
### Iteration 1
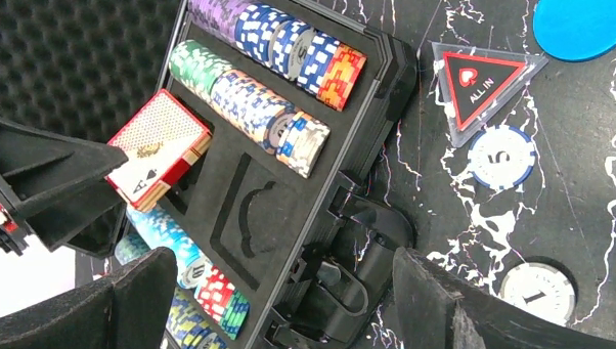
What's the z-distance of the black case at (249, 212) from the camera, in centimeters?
Along the camera's viewing axis, the black case at (249, 212) is 37.8 cm out.
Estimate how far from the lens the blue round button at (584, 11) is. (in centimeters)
The photo places the blue round button at (584, 11) at a depth of 24.9 cm.
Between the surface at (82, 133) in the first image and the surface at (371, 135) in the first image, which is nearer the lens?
Out of the surface at (371, 135) in the first image and the surface at (82, 133) in the first image, closest to the camera is the surface at (371, 135) in the first image.

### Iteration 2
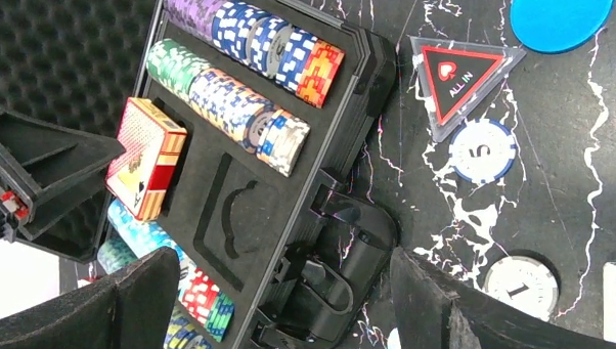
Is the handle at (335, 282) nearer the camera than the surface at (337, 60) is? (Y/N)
N
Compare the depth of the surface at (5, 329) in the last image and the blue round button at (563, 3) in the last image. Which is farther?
From the camera's viewpoint, the farther of the surface at (5, 329) in the last image and the blue round button at (563, 3) in the last image is the blue round button at (563, 3) in the last image.

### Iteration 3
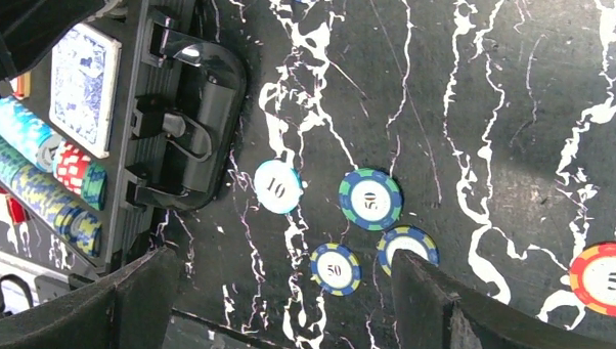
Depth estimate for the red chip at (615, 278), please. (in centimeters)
The scene depth at the red chip at (615, 278) is 22.3 cm.
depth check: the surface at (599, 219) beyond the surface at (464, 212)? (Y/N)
N
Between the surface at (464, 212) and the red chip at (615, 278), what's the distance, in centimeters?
The distance separating the surface at (464, 212) and the red chip at (615, 278) is roughly 8.2 cm.

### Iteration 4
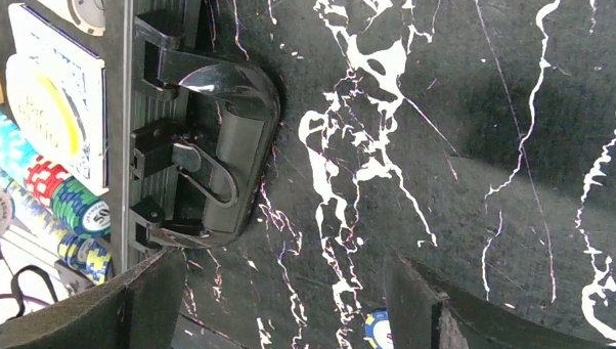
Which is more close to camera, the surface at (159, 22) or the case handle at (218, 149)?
Weighing the surface at (159, 22) against the case handle at (218, 149) for camera distance, the nearer is the surface at (159, 22).
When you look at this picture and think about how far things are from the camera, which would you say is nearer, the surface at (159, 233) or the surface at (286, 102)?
Of the surface at (159, 233) and the surface at (286, 102), nearest the camera position is the surface at (286, 102).
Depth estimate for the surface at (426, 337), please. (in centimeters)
The range from the camera to the surface at (426, 337) is 9.6 cm.
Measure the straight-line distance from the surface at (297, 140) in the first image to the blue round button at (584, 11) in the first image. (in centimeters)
As the crow flies, the surface at (297, 140) in the first image to the blue round button at (584, 11) in the first image is 18.0 cm.
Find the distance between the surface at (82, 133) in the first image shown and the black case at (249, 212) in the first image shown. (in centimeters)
The direct distance between the surface at (82, 133) in the first image shown and the black case at (249, 212) in the first image shown works out to 21.7 cm.
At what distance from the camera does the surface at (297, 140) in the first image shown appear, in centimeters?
The camera sees the surface at (297, 140) in the first image shown at a depth of 30.0 cm.
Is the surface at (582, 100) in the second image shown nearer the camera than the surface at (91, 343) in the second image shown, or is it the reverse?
Between the surface at (582, 100) in the second image shown and the surface at (91, 343) in the second image shown, the lens is nearest to the surface at (91, 343) in the second image shown.
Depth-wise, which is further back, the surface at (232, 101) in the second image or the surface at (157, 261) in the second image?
As for the surface at (232, 101) in the second image and the surface at (157, 261) in the second image, the farther away is the surface at (232, 101) in the second image.
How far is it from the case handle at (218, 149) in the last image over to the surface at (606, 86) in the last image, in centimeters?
Measured in 3D, the distance from the case handle at (218, 149) in the last image to the surface at (606, 86) in the last image is 17.3 cm.
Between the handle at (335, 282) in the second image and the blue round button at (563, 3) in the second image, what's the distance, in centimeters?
The Euclidean distance from the handle at (335, 282) in the second image to the blue round button at (563, 3) in the second image measures 22.1 cm.
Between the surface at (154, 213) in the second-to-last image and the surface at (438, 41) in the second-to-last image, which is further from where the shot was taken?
Out of the surface at (438, 41) in the second-to-last image and the surface at (154, 213) in the second-to-last image, the one further from the camera is the surface at (154, 213) in the second-to-last image.
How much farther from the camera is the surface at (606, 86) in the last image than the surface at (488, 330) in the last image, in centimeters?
From the camera, the surface at (606, 86) in the last image is more distant than the surface at (488, 330) in the last image by 7.5 cm.
